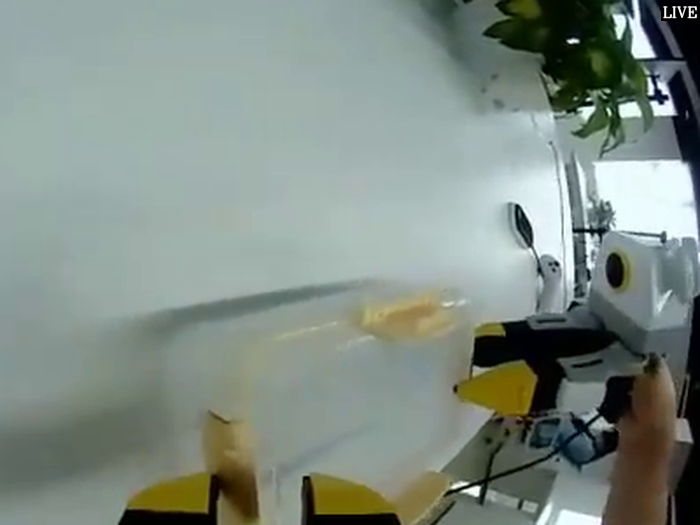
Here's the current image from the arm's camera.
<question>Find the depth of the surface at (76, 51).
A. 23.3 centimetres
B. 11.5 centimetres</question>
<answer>B</answer>
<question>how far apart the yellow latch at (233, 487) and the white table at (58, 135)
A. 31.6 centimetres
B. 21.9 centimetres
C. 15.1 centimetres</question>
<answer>C</answer>
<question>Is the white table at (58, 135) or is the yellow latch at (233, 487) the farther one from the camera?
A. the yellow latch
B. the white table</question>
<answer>B</answer>
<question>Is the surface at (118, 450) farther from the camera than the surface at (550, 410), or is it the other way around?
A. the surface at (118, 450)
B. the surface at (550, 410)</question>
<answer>B</answer>
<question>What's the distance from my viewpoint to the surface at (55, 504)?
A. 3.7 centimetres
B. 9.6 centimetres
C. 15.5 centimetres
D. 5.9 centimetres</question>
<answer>B</answer>
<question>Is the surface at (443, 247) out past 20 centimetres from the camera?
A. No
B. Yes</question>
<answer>B</answer>
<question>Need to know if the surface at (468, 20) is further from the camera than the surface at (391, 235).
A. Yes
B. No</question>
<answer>A</answer>
